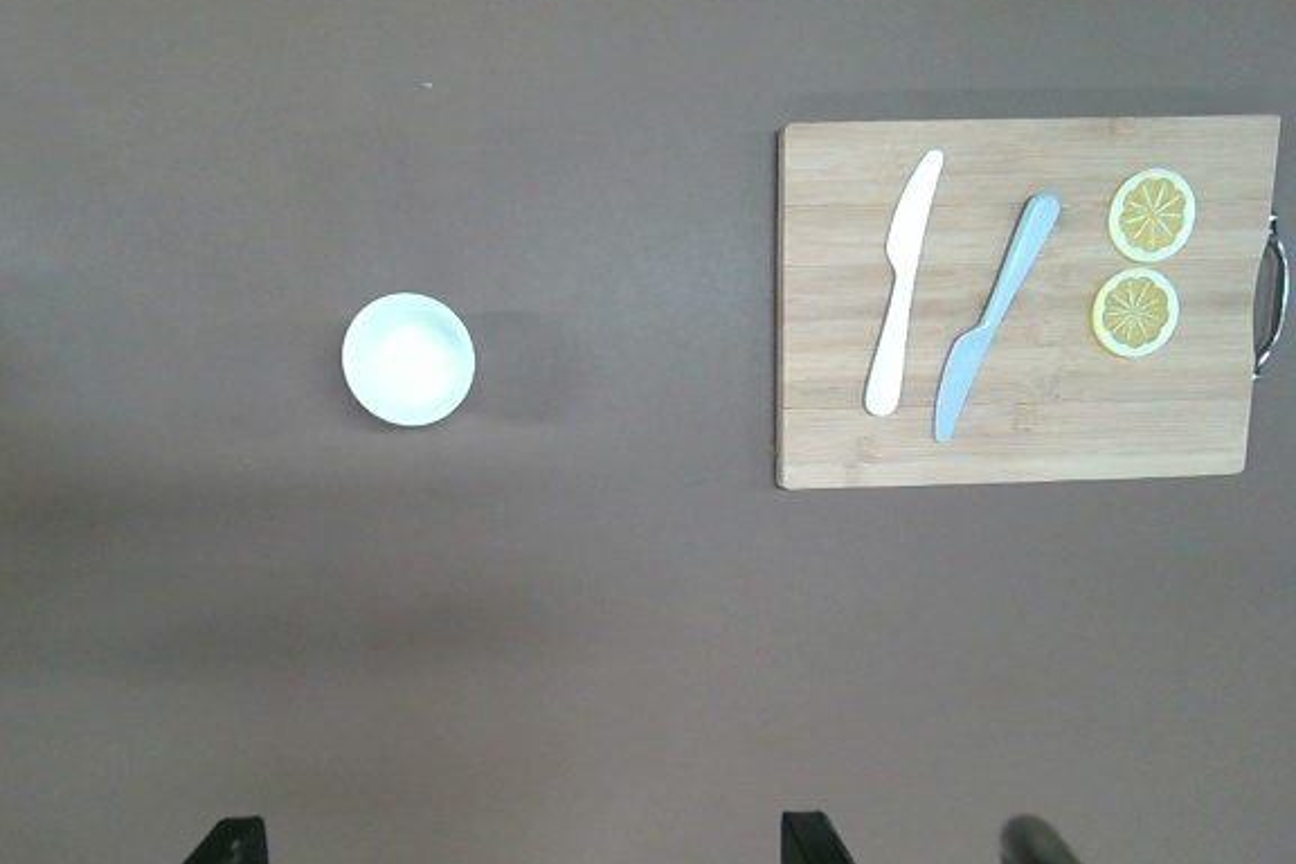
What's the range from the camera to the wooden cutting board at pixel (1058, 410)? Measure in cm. 59.3
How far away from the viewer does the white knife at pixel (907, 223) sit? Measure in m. 0.564
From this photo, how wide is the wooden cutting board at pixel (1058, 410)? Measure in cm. 32.5
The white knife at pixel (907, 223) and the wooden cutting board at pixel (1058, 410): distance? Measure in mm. 167
